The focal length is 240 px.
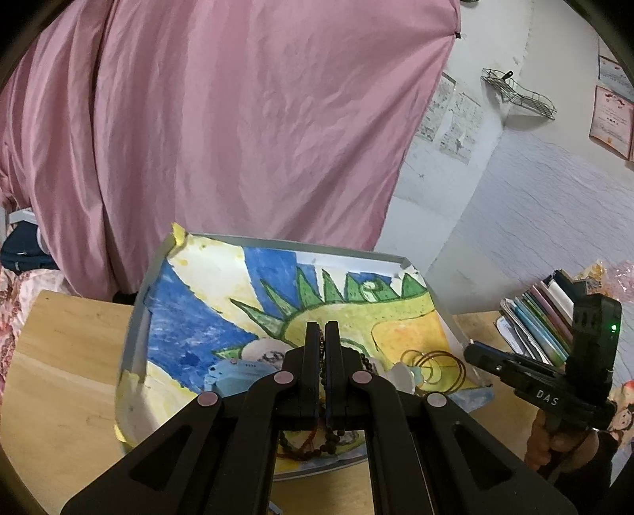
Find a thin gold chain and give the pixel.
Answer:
[322, 346]

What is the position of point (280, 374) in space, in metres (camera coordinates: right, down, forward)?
(-0.013, 0.038, 0.078)

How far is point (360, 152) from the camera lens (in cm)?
66.4

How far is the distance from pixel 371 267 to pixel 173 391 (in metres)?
0.302

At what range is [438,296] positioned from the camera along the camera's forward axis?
111.8cm

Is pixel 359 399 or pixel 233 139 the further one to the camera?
pixel 233 139

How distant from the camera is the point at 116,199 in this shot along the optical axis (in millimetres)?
475

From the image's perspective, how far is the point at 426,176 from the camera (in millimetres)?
839

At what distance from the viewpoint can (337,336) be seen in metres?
0.107

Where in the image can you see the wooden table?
(60, 357)

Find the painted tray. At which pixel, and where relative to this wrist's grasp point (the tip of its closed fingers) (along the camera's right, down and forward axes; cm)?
(135, 333), offset (-14.8, 1.9, 2.1)

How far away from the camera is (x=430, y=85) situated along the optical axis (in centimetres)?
52.4

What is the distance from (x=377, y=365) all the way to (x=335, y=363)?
0.440 feet

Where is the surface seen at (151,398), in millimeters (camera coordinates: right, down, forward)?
(-123, 97, 128)

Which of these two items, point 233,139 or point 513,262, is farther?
point 513,262

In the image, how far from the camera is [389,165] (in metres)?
0.694

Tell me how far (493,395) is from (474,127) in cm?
99.3

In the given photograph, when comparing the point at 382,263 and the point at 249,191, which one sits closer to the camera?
the point at 382,263

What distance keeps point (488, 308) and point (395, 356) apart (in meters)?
0.871

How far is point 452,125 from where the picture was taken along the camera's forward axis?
710 mm
